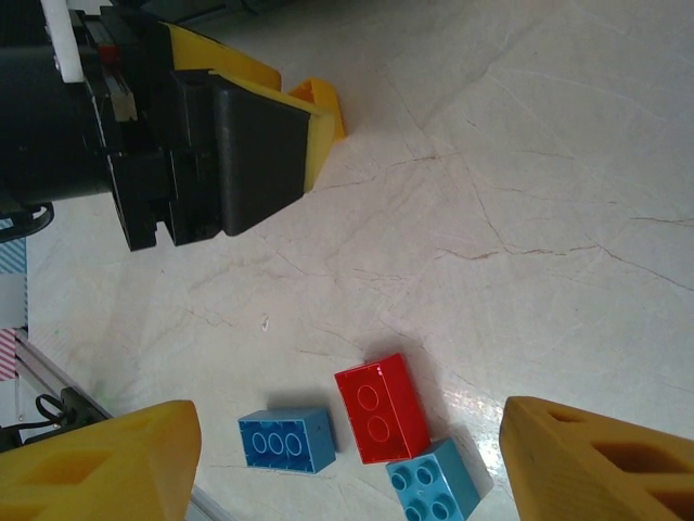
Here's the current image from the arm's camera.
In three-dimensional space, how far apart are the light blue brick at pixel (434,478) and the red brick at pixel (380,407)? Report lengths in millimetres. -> 40 mm
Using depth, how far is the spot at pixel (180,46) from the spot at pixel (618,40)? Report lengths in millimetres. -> 186 mm
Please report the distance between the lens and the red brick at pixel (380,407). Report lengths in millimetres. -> 211 mm
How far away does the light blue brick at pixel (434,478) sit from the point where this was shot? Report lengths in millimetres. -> 194 mm
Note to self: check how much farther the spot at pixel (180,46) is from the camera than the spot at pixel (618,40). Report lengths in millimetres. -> 43 mm
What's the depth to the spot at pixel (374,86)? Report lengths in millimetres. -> 226 mm
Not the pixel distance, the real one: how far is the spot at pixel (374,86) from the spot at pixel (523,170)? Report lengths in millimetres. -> 93 mm
